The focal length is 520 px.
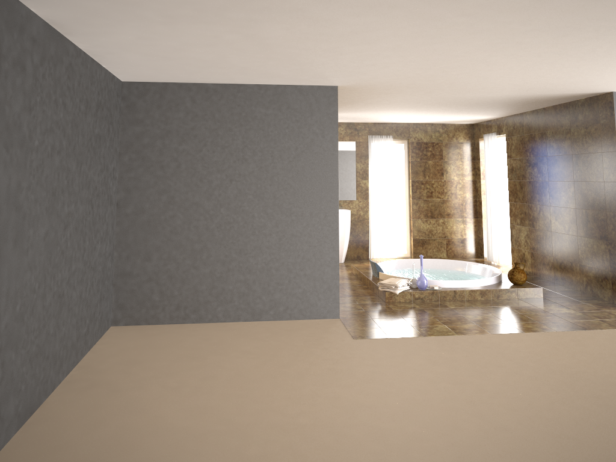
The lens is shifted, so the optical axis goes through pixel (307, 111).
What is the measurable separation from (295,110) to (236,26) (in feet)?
7.52

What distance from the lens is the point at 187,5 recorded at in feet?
10.1

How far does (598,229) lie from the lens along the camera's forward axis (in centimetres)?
644

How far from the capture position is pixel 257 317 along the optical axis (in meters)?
5.40

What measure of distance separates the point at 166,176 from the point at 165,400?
2403mm

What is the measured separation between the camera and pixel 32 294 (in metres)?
3.25

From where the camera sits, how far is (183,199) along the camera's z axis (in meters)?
5.46

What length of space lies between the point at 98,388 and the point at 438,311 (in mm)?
3623

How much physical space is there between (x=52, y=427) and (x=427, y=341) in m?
3.08

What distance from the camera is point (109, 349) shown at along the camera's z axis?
4.53m

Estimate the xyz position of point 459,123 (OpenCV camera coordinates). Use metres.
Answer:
(2.87, 0.22, 9.83)

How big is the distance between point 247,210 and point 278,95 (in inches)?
50.2

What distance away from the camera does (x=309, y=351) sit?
4.48 metres

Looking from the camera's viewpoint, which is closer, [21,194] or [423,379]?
[21,194]

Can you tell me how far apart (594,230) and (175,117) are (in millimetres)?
5294

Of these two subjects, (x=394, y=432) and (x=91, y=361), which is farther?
(x=91, y=361)

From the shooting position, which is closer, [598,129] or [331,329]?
[331,329]

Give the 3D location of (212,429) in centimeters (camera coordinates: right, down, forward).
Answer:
(-57, 189, 308)

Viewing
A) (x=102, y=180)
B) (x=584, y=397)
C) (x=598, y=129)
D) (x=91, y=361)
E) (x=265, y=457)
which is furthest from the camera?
(x=598, y=129)

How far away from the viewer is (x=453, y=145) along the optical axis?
988 centimetres

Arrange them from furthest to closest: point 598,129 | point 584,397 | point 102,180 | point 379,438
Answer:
point 598,129 > point 102,180 > point 584,397 > point 379,438

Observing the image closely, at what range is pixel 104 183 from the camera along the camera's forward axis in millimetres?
4911

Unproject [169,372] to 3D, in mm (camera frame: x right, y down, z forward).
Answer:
(-1067, 2006, 4002)
